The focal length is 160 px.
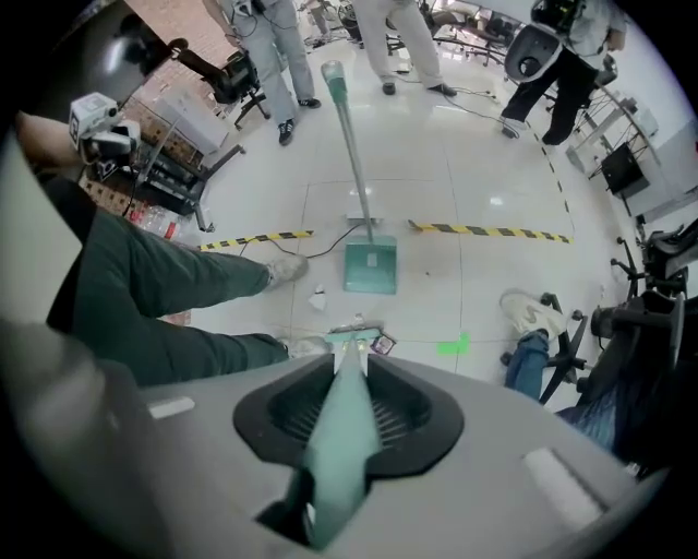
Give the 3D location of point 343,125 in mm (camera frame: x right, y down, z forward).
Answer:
(-13, -230, 197)

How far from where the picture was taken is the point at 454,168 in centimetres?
73.0

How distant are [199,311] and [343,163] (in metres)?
1.41

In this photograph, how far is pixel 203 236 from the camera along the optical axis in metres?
1.04

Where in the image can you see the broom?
(354,331)

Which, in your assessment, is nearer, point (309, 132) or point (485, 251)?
point (485, 251)

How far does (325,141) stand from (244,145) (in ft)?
2.86

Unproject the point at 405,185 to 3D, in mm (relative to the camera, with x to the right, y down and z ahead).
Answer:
(279, -475, 768)

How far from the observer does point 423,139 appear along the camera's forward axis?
0.79 metres

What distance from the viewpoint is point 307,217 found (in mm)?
847

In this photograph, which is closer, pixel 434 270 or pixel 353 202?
pixel 434 270

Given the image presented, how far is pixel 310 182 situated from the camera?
2.886ft

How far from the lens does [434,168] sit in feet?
2.46

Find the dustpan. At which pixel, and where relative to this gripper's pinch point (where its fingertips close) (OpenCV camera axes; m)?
(371, 268), offset (0.098, -0.092, 0.632)

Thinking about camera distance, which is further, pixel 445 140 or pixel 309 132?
pixel 309 132

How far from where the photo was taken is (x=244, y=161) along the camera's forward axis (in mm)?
1060

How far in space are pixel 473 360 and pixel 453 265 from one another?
1.472 feet

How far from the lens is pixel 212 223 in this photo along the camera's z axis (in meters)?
1.00

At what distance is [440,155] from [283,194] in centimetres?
96.2
